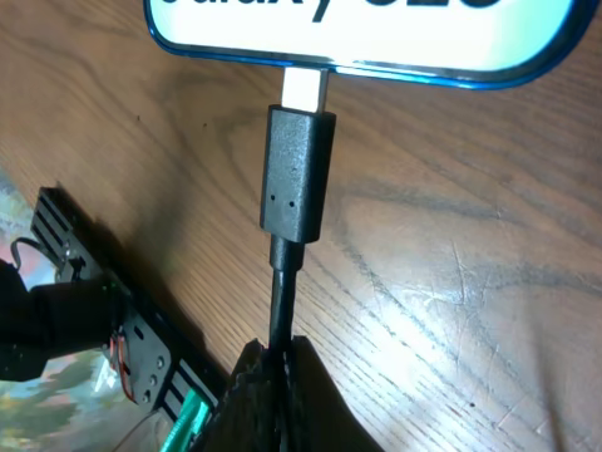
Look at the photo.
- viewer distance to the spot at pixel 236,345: 30.8 centimeters.
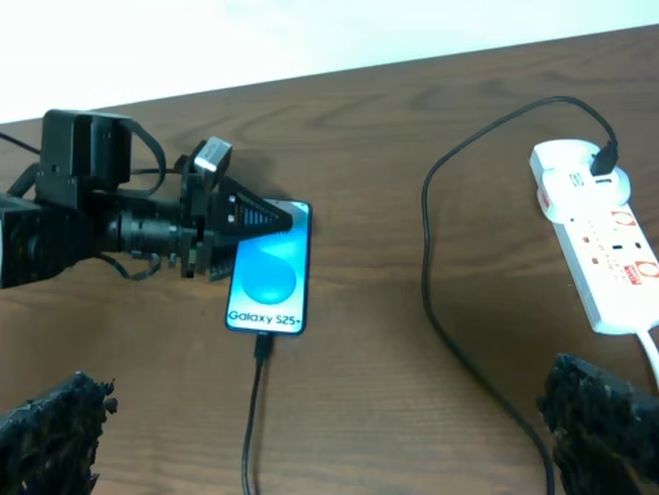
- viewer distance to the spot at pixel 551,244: 44.4 centimeters.
